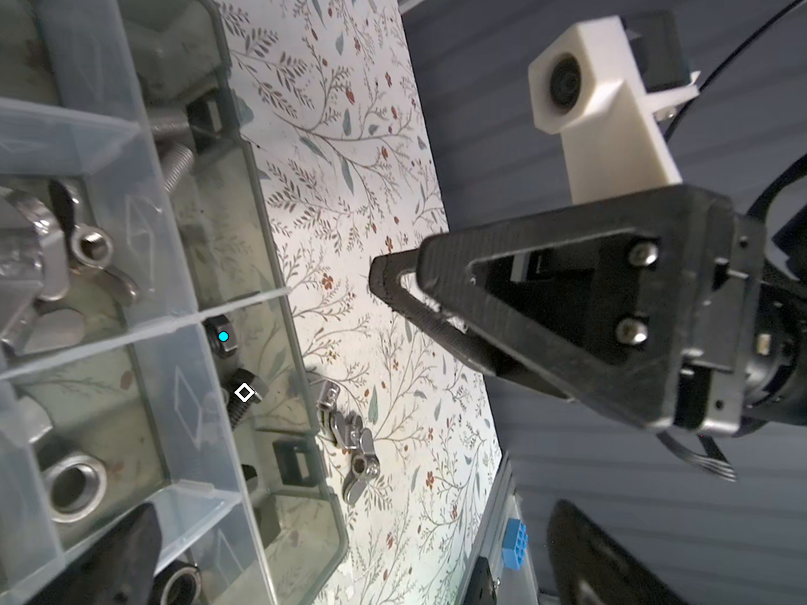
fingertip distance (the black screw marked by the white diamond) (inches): 5.5
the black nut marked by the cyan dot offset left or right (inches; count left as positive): 2.6
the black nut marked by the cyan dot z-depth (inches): 8.1
